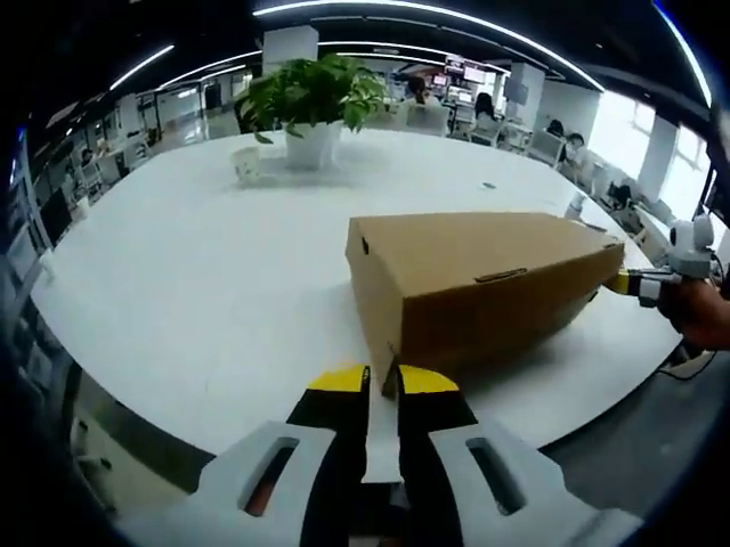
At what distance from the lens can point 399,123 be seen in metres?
2.208

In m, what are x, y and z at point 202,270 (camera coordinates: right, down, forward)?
(-0.253, 0.009, 0.289)

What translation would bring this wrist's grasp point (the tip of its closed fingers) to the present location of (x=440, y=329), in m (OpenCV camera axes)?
(0.039, -0.013, 0.005)

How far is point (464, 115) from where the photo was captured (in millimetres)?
2906

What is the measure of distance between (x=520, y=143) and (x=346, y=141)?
153.78 inches

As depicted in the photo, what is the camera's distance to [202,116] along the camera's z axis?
3.847 m

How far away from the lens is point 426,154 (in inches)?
29.23

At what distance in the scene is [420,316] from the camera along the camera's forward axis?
11.9 cm

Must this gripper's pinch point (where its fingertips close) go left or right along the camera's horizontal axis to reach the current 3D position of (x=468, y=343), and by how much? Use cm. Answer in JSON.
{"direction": "right", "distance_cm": 6.6}

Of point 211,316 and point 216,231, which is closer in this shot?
point 211,316

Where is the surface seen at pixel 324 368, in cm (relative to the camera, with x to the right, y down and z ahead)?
(-4.8, 9.9, 21.2)

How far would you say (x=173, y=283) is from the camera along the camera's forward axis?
0.867 feet

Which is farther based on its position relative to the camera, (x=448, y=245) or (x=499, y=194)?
(x=499, y=194)

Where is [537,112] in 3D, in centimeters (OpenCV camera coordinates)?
(434.1, -406.4, 439.6)

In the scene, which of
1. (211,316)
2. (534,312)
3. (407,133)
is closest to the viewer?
(534,312)

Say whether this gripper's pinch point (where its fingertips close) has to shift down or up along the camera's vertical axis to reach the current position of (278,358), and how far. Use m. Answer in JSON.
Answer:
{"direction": "down", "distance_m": 0.043}

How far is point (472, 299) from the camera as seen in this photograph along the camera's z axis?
0.123 m

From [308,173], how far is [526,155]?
3.320 metres

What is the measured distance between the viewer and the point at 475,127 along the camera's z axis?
2305mm

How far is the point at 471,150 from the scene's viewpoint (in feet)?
2.900

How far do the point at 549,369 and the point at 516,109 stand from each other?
449.2 centimetres

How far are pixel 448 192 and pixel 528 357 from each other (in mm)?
404

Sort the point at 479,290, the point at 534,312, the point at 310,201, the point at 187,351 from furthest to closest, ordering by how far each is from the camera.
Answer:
the point at 310,201
the point at 187,351
the point at 534,312
the point at 479,290

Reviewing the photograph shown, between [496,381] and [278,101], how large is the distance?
0.606m

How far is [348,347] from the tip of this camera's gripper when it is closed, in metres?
0.116

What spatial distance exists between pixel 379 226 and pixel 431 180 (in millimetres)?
423

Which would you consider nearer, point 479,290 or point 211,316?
point 479,290
